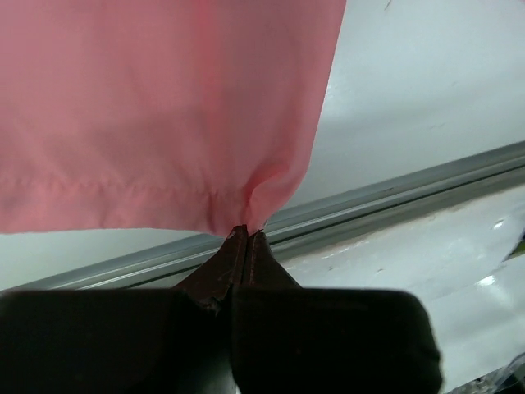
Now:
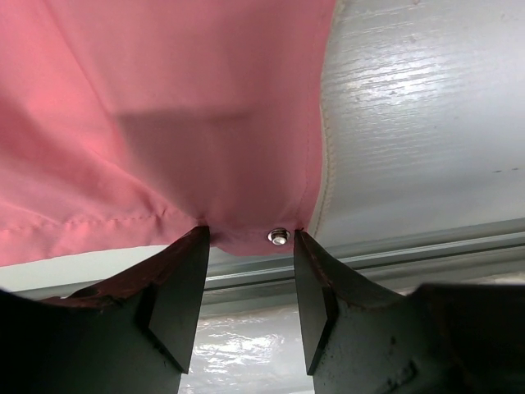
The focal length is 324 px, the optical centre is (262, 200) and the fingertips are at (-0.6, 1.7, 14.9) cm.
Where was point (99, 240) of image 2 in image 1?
[152, 215]
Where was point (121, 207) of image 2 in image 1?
[183, 176]
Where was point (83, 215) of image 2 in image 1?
[147, 179]
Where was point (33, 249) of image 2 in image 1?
[91, 214]
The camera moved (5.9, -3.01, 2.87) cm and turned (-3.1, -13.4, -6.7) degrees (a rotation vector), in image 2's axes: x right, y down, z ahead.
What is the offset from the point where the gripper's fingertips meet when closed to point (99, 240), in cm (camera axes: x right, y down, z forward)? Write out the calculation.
Same point in image 1: (152, 215)
Lens distortion: small
Without the rotation = (152, 215) rotated by (3.1, 13.4, 6.7) degrees = (232, 189)
Parallax in x = 232 − 99 = 133 px
Pixels from centre = 232 − 262 = -30 px
Depth = (focal length × move right − pixels from centre × move ahead) / parallax = (324 × 5.9 − (-30) × 2.87) / 133 = (1911.6 − (-86.1)) / 133 = 1997.7 / 133 = 15.0 cm
Right of the camera = (x − centre x) × depth / focal length = (99 − 262) × 15.0 / 324 = -7.5 cm
Down from the camera = (y − centre y) × depth / focal length = (240 − 200) × 15.0 / 324 = 1.9 cm
Offset = (right, down, depth) − fingertips = (-7.5, 1.9, 15.0) − (-0.6, 1.7, 14.9) = (-6.9, 0.2, 0.1) cm
Between the fingers? no
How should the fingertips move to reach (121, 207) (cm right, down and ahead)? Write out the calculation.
Same point in image 1: (183, 176)
Lens distortion: small
Without the rotation = (183, 176) rotated by (3.1, 13.4, 6.7) degrees = (264, 155)
Parallax in x = 264 − 121 = 143 px
Pixels from centre = 264 − 262 = 2 px
Depth = (focal length × move right − pixels from centre × move ahead) / parallax = (324 × 5.9 − 2 × 2.87) / 143 = (1911.6 − 5.74) / 143 = 1905.86 / 143 = 13.3 cm
Right of the camera = (x − centre x) × depth / focal length = (121 − 262) × 13.3 / 324 = -5.8 cm
Down from the camera = (y − centre y) × depth / focal length = (207 − 200) × 13.3 / 324 = 0.3 cm
Offset = (right, down, depth) − fingertips = (-5.8, 0.3, 13.3) − (-0.6, 1.7, 14.9) = (-5.2, -1.4, -1.6) cm
Between the fingers? no
